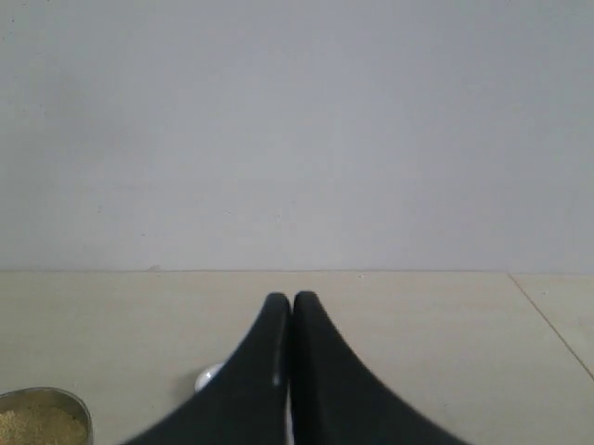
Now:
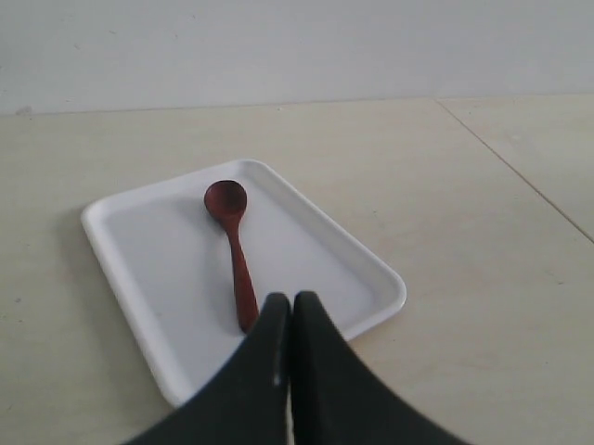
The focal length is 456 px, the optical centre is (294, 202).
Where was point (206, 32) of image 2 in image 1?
[303, 216]
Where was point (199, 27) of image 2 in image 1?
[298, 211]
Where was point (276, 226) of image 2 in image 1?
hidden
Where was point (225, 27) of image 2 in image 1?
[319, 212]
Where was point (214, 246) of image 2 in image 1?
hidden
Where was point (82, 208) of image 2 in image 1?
[196, 374]
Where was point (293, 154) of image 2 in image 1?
[372, 329]
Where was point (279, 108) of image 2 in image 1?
[361, 275]
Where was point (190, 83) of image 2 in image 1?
[287, 252]
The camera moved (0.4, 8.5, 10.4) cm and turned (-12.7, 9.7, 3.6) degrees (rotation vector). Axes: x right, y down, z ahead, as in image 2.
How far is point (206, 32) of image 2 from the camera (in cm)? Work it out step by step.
Match in image 1: (303, 216)
Lens distortion: small
Without the rotation = (303, 216) rotated by (12.7, -9.7, -3.6) degrees = (222, 115)
Shift in y = 115 - 32 = 83 px
Pixels from centre = 115 - 202 = -87 px
Depth = (focal length * move down - pixels from centre * move ahead) / shift = (456 * 8.5 - (-87) * 10.4) / 83 = (3876 - (-904.8)) / 83 = 4780.8 / 83 = 57.6 cm
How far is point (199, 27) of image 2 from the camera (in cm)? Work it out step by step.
Match in image 1: (298, 211)
Lens distortion: small
Without the rotation = (298, 211) rotated by (12.7, -9.7, -3.6) degrees = (216, 110)
Shift in y = 110 - 27 = 83 px
Pixels from centre = 110 - 202 = -92 px
Depth = (focal length * move down - pixels from centre * move ahead) / shift = (456 * 8.5 - (-92) * 10.4) / 83 = (3876 - (-956.8)) / 83 = 4832.8 / 83 = 58.2 cm
